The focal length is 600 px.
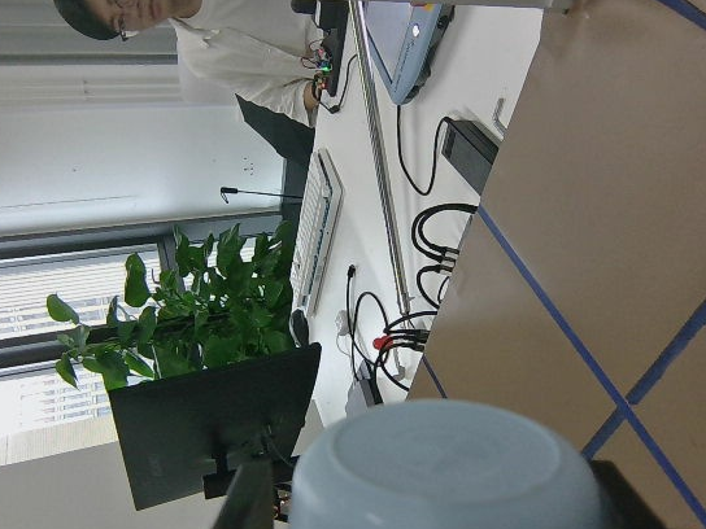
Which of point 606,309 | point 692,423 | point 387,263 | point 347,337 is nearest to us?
point 692,423

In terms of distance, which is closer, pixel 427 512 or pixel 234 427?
pixel 427 512

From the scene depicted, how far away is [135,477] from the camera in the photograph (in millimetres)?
1065

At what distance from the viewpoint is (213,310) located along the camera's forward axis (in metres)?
3.033

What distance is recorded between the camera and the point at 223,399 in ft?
3.178

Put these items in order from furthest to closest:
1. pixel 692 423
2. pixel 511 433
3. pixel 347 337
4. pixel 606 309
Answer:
pixel 347 337, pixel 606 309, pixel 692 423, pixel 511 433

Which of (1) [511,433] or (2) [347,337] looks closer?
(1) [511,433]

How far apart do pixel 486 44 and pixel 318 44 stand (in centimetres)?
59.6

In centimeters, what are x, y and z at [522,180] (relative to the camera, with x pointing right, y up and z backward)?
(14.8, 7.3, -52.2)

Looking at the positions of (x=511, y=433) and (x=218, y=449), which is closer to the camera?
(x=511, y=433)

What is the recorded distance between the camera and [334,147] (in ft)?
3.943

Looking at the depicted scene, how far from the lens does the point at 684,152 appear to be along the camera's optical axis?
0.367m

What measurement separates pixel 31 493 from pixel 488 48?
248.9cm

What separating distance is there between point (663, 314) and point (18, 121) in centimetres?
363.5

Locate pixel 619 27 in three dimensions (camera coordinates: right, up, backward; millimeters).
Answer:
(180, 160, -401)

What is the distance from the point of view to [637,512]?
0.119 metres

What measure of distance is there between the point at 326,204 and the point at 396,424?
3.553 ft

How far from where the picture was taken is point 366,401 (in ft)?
3.703

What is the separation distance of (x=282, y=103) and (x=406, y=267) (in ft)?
2.838

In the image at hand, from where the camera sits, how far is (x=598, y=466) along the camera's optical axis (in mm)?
141

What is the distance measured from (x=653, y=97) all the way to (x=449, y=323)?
0.357 m

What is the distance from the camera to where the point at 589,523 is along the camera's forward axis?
12.1 centimetres

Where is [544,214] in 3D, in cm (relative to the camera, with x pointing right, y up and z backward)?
(16.0, 4.2, -50.0)
